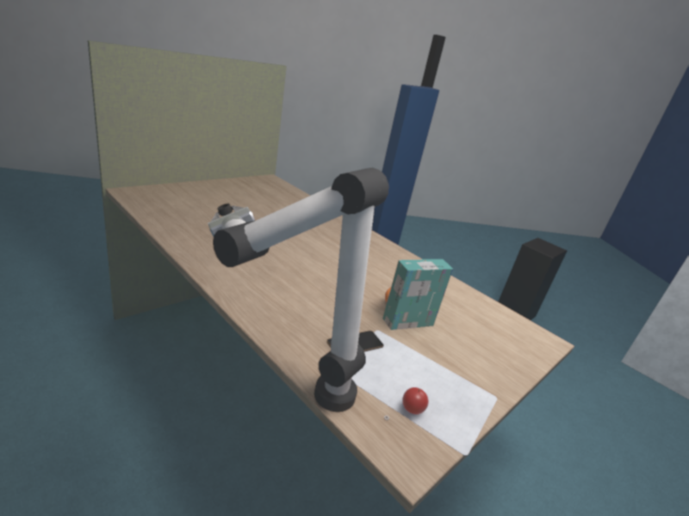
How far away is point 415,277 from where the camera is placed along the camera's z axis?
3.828ft

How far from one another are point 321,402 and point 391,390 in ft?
0.622

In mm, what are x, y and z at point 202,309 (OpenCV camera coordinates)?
(-769, 278, 2270)

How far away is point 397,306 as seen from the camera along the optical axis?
1199 millimetres

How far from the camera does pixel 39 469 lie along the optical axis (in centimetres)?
137.7

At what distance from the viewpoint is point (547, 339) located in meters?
1.349

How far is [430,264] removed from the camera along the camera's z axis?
1.200 m

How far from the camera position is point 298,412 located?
1773 millimetres

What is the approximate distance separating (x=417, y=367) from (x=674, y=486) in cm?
155.0

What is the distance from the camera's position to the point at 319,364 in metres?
0.908

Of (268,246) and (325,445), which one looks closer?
(268,246)

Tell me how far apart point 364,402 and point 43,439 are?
124.9 centimetres

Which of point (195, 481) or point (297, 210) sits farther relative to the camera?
point (195, 481)

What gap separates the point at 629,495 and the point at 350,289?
1.709m

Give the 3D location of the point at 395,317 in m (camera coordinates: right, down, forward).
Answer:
(0.150, 0.175, 1.220)

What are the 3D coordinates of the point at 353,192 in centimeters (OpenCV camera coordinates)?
(1.6, -11.5, 72.8)

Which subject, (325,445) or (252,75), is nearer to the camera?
(325,445)

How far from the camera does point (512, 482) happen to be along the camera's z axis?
1656 mm

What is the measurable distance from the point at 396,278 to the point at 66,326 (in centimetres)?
167.5

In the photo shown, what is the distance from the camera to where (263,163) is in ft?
7.399

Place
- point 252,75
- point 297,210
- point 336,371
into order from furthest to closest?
point 252,75
point 336,371
point 297,210

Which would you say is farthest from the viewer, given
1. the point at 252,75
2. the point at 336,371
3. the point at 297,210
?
the point at 252,75

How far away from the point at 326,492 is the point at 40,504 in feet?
2.946
